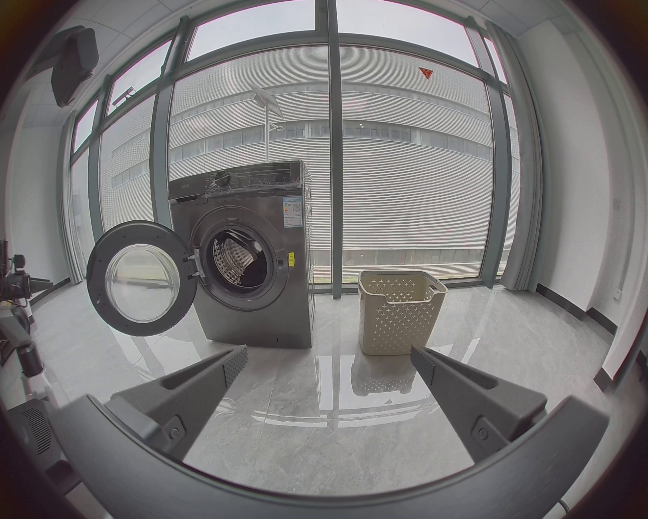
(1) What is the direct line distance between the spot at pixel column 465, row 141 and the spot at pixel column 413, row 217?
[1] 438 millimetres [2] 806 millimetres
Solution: [2] 806 millimetres
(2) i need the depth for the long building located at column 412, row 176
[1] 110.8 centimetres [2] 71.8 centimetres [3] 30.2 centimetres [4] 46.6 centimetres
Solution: [1] 110.8 centimetres
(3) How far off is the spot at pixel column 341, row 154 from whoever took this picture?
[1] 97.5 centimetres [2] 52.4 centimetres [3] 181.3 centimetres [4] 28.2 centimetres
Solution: [1] 97.5 centimetres
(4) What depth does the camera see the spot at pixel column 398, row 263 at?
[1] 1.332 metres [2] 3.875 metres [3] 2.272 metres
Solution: [1] 1.332 metres
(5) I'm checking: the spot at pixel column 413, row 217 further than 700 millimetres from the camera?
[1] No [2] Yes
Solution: [2] Yes
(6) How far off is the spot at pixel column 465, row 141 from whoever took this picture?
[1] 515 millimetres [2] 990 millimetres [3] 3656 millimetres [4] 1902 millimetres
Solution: [2] 990 millimetres
